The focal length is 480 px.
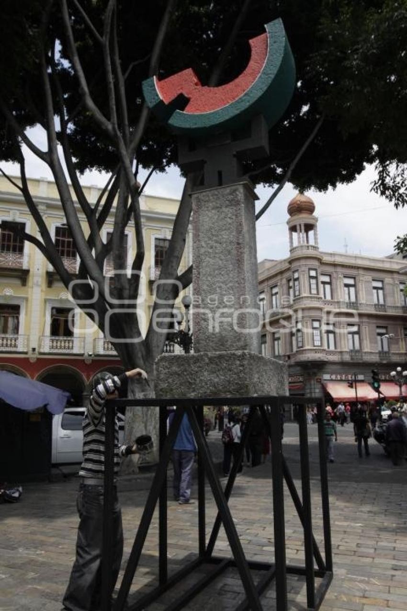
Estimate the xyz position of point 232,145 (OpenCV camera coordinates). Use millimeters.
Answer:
(251, -1366, 4125)

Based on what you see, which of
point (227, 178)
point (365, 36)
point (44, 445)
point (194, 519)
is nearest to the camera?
point (227, 178)

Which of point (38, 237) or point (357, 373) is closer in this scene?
point (38, 237)

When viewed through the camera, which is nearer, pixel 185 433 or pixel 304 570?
pixel 304 570

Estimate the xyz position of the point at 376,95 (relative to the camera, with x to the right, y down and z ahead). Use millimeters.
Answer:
(3322, -4046, 9297)

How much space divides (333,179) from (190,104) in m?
10.2

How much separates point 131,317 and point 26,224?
51.3 feet

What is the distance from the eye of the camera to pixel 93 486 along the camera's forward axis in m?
3.64

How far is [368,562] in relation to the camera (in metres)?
4.79

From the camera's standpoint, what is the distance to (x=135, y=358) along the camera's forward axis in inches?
421

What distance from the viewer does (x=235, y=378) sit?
11.4 ft

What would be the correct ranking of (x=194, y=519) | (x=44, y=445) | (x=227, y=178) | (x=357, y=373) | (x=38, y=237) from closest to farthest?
(x=227, y=178)
(x=194, y=519)
(x=44, y=445)
(x=38, y=237)
(x=357, y=373)

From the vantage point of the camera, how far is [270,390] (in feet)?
12.5

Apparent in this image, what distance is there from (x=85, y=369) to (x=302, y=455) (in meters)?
20.7

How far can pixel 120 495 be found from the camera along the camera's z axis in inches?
352

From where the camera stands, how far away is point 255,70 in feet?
13.0

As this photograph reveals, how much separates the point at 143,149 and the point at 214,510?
9953mm

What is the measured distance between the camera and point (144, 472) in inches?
441

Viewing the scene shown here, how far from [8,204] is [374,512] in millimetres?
22210

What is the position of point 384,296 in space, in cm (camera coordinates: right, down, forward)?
(1409, -67, 3756)

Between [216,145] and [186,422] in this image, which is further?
[186,422]

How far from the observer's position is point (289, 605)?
371 cm

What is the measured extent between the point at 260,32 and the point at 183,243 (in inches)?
213
